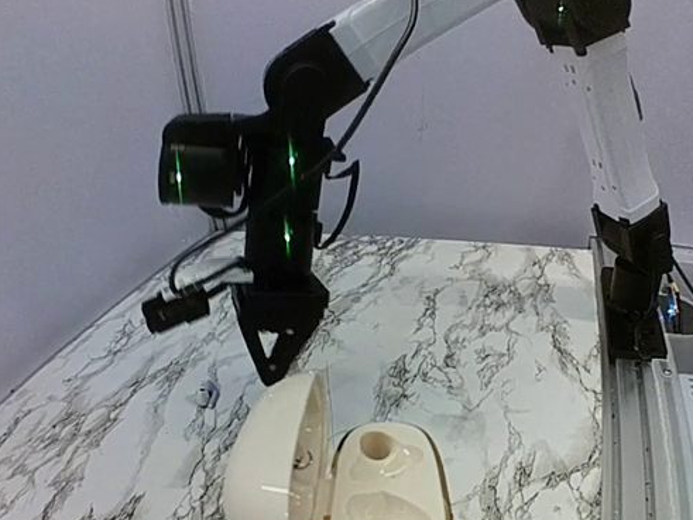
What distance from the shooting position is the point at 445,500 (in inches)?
3.08

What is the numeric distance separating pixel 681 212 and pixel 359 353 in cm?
55.0

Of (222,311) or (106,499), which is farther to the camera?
(222,311)

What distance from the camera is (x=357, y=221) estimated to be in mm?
875

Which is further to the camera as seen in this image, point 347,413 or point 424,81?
point 424,81

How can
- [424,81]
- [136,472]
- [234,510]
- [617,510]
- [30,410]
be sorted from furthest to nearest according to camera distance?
[424,81]
[30,410]
[136,472]
[617,510]
[234,510]

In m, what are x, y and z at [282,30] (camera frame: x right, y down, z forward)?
(-0.115, -0.400, 0.766)

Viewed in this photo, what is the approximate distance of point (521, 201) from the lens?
0.733 m

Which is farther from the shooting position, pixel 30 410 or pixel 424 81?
pixel 424 81

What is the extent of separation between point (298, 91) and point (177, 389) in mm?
365

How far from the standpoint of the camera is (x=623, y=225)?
433 millimetres

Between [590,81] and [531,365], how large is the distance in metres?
0.285

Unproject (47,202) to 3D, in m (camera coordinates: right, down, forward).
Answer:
(-0.454, -0.093, 0.626)

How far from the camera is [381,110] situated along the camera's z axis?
29.99 inches

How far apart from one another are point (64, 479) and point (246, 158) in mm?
369

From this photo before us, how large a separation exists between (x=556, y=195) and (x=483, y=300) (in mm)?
252

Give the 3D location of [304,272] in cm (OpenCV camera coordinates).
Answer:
(-3.3, 0.9, 37.0)

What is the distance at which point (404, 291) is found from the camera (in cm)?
63.1

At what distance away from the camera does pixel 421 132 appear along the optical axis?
0.752m

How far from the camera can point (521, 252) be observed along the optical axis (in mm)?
686

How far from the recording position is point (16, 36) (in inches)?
20.96

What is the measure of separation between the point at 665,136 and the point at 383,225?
505 millimetres

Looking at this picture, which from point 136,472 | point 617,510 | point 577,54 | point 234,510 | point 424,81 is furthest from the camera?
point 424,81
